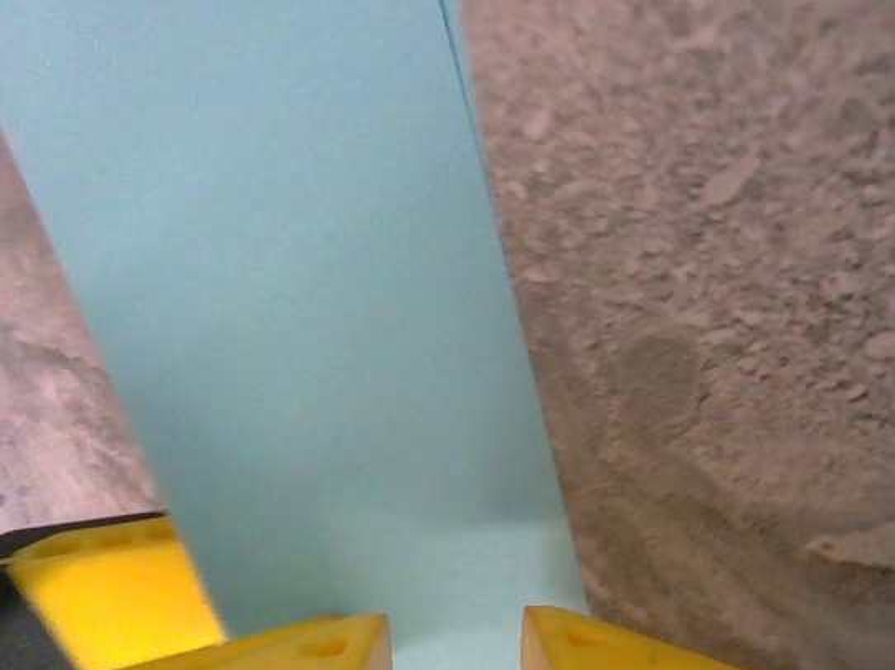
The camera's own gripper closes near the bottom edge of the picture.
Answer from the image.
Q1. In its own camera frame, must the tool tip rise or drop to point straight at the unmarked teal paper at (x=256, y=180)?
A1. up

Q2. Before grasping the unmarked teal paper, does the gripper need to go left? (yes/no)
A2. yes

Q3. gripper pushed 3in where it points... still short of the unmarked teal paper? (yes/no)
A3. no

